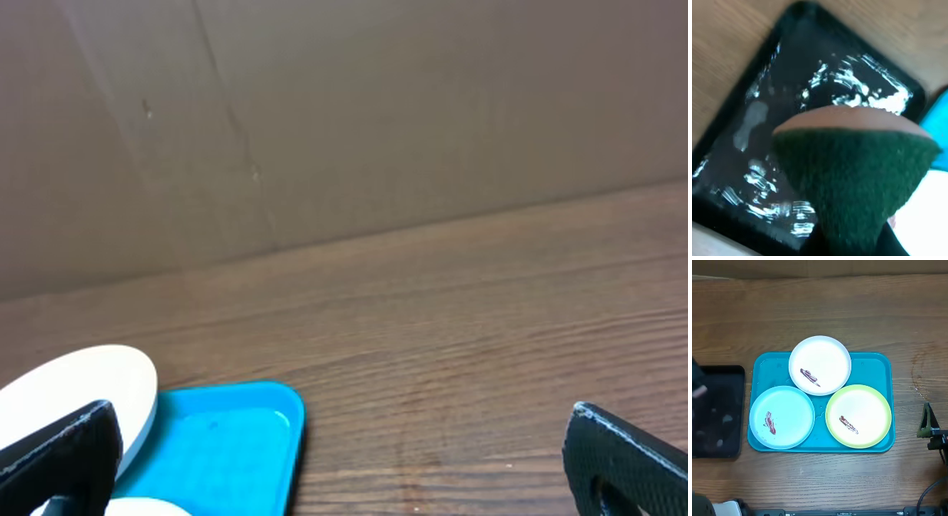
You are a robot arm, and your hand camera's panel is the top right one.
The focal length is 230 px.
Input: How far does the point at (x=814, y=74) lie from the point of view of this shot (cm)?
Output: 28.2
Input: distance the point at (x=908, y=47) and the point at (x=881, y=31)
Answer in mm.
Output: 40
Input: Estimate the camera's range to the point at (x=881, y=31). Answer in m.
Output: 0.278
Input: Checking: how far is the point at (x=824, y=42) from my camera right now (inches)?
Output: 10.9
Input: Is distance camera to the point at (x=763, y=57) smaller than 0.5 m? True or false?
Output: True
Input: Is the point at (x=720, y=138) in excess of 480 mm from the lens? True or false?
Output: False
